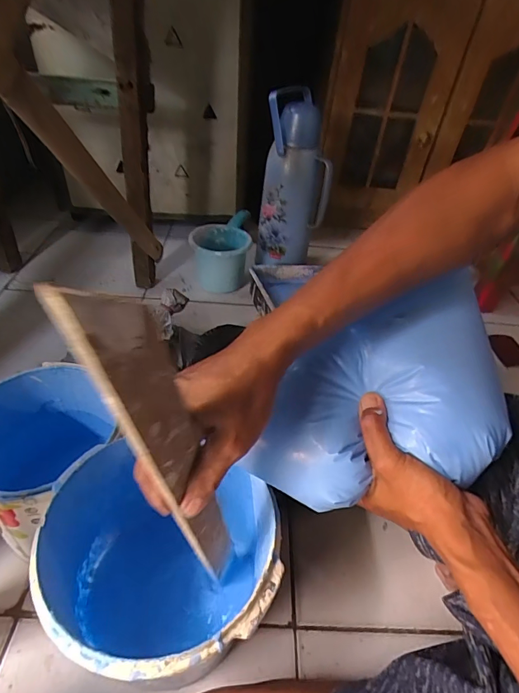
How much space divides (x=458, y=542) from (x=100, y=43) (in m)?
0.82

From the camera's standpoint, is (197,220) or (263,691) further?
(197,220)

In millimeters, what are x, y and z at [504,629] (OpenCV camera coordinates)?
(141, 163, 234)

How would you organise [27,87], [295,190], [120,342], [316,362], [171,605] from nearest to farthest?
1. [120,342]
2. [316,362]
3. [27,87]
4. [171,605]
5. [295,190]

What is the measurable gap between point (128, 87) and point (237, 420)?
2.044 ft

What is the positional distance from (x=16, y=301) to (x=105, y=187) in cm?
41.6

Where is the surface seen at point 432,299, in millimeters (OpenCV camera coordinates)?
(150, -41, 350)

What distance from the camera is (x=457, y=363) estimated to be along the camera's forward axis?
1.068ft

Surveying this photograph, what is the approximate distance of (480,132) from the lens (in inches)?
43.09

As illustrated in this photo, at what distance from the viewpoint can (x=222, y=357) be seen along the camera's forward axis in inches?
10.38

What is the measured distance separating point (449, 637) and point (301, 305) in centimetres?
46.7

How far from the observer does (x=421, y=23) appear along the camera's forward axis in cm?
92.9

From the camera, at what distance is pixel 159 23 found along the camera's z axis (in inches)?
27.20

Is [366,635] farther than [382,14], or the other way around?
[382,14]

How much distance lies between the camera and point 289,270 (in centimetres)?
95.6

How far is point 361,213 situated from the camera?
1149 millimetres

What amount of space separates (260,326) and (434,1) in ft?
3.50

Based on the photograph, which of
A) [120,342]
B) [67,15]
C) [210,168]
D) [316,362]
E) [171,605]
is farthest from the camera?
[210,168]

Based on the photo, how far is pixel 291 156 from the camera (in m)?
0.83

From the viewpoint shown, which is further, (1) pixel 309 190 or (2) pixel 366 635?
(1) pixel 309 190

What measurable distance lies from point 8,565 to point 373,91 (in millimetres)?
1209

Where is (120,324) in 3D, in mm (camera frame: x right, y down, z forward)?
(-53, -8, 155)

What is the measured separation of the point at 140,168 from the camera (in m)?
0.77
